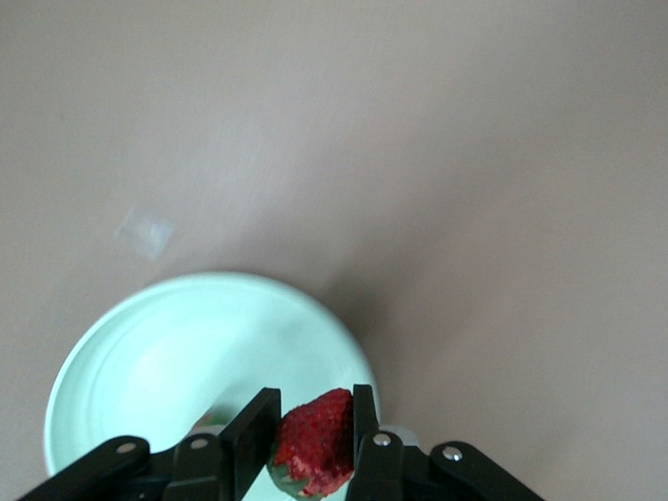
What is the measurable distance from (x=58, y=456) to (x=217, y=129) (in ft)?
0.722

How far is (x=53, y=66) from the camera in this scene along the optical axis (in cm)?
23.9

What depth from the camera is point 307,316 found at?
0.253m

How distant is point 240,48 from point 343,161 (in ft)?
0.310

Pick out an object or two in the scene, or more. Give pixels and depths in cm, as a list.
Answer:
- dark green leafy cap (287, 480): 13.1 cm
- pale green plate (157, 365): 25.7 cm

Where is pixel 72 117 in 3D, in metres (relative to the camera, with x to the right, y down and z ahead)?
(-0.160, -0.083, 0.243)

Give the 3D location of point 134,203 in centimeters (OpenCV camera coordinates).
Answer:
(-12.7, -3.3, 25.2)

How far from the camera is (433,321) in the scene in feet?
0.925

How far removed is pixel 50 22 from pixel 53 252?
0.446 ft

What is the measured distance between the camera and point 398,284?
276 millimetres

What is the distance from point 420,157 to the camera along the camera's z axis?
270 millimetres

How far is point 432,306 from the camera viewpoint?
281 millimetres

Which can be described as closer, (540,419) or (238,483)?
(238,483)

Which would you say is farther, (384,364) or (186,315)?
(384,364)

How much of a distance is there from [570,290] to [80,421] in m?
0.340

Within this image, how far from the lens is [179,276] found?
25.9 centimetres

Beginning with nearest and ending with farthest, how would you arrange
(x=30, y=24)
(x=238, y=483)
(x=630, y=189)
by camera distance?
1. (x=238, y=483)
2. (x=30, y=24)
3. (x=630, y=189)

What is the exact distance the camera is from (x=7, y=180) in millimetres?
242
